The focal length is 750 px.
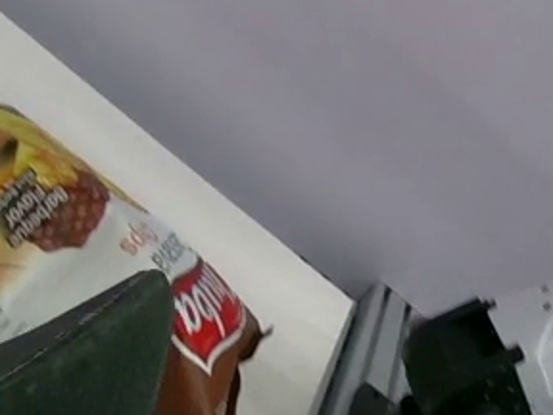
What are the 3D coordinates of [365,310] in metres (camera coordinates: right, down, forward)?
(0.094, 0.107, 0.777)

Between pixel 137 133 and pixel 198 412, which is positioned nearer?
pixel 198 412

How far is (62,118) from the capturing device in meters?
0.68

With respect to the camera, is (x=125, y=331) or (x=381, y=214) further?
(x=381, y=214)

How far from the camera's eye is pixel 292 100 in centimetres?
79.2

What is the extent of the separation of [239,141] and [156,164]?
12.3 centimetres

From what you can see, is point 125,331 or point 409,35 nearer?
point 125,331

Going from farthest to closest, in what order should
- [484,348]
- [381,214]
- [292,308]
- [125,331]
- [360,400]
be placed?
[381,214] → [292,308] → [360,400] → [484,348] → [125,331]

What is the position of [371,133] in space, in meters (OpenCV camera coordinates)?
(0.101, -0.078, 0.783)

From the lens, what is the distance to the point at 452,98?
2.464 ft

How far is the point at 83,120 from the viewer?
2.306 feet

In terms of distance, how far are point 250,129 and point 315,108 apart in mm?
75

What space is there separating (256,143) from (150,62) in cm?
13.8

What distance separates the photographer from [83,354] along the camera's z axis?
116mm

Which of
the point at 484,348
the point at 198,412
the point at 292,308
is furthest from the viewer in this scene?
the point at 292,308

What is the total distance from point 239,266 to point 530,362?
29.8 centimetres

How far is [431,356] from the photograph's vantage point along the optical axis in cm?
48.4

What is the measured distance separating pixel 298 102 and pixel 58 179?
395mm

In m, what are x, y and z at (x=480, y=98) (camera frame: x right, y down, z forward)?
(0.209, -0.111, 0.744)

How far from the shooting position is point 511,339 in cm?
46.3

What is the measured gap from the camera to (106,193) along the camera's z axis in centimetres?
45.7

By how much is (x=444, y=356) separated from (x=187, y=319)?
0.17m

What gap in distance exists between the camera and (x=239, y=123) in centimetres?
81.3
